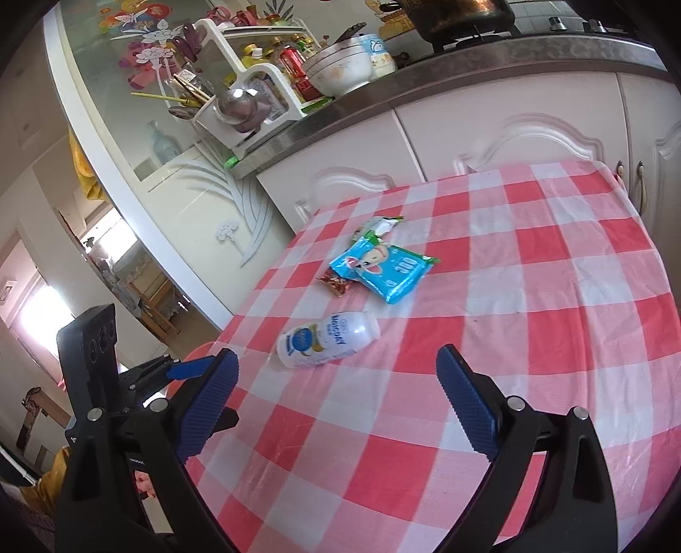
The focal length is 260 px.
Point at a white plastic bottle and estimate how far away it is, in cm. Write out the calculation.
Pixel: (328, 339)
Edges: (320, 319), (333, 360)
Apparent size = √((333 − 320)² + (360 − 319)²) = 43 px
Physical size ≈ 4.0 cm
Distance = focal length × physical size ÷ apparent size = 260 × 4.0 ÷ 43 = 24.2 cm
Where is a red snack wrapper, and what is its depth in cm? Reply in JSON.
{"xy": [339, 283], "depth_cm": 32.0}
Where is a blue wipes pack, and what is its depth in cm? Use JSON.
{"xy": [385, 272], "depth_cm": 27.6}
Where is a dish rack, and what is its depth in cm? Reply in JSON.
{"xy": [290, 97], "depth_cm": 40.9}
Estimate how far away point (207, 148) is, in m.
0.588
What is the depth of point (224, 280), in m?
0.652
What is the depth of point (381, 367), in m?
0.214
